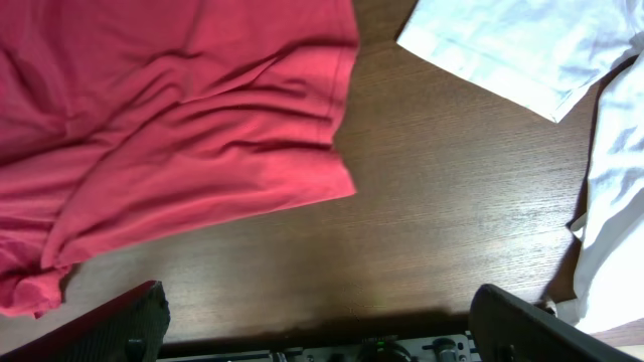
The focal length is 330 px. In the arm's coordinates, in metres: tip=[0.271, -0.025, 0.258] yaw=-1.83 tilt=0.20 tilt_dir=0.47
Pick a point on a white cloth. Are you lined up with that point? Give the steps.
White cloth: at (533, 48)
Spot straight below the gripper: (355, 144)
Gap right in the image ≈ 0.161 m
Gap up in the image ≈ 0.095 m
Image right, in the arm's axes = (cos(yaw), sin(yaw)) = (cos(-1.83), sin(-1.83)) = (-0.256, -0.967)
Image up, in the arm's axes = (-sin(yaw), cos(yaw)) = (0.967, -0.256)
Move = gap right · image right + gap up · image up = 0.161 · (-0.256, -0.967) + 0.095 · (0.967, -0.256) = (0.051, -0.180) m
Goal = tip + move = (0.271, -0.025) + (0.051, -0.180) = (0.322, -0.205) m
Length of the move = √(0.051² + (-0.180)²) = 0.187 m
Lined up (within 0.02 m)? 0.187 ≥ 0.02, so no
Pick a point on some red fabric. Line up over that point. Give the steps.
Red fabric: at (173, 97)
Spot straight below the gripper: (355, 144)
Gap right in the image ≈ -0.204 m
Gap up in the image ≈ 0.049 m
Image right, in the arm's axes = (cos(yaw), sin(yaw)) = (cos(-1.83), sin(-1.83)) = (-0.256, -0.967)
Image up, in the arm's axes = (-sin(yaw), cos(yaw)) = (0.967, -0.256)
Move = gap right · image right + gap up · image up = -0.204 · (-0.256, -0.967) + 0.049 · (0.967, -0.256) = (0.100, 0.185) m
Goal = tip + move = (0.271, -0.025) + (0.100, 0.185) = (0.371, 0.160) m
Length of the move = √(0.100² + 0.185²) = 0.210 m
Lined up before the move (within 0.02 m)? 0.210 ≥ 0.02, so no
